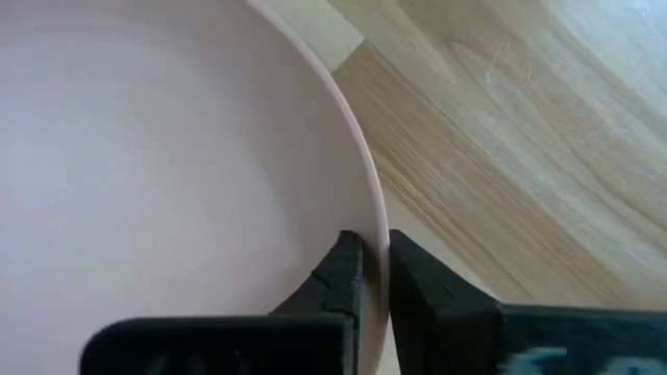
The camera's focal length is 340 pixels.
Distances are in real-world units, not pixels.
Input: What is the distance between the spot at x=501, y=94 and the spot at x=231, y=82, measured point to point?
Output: 9 cm
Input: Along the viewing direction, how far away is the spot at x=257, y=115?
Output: 12 cm
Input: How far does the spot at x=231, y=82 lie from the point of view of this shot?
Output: 11 cm
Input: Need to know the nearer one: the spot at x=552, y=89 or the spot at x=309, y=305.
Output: The spot at x=309, y=305
